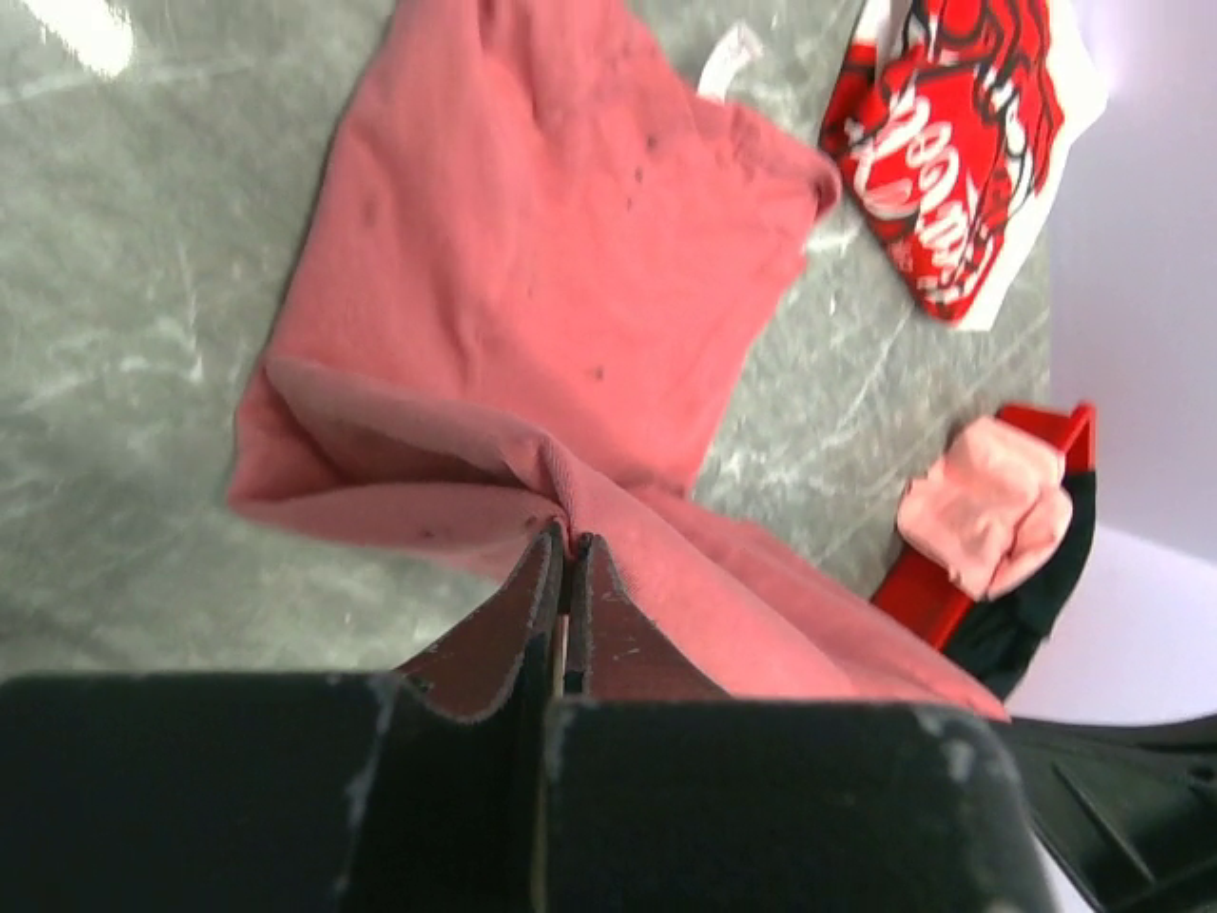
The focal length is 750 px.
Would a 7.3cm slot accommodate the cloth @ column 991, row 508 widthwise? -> nope
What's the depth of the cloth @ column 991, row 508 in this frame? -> 64.4cm
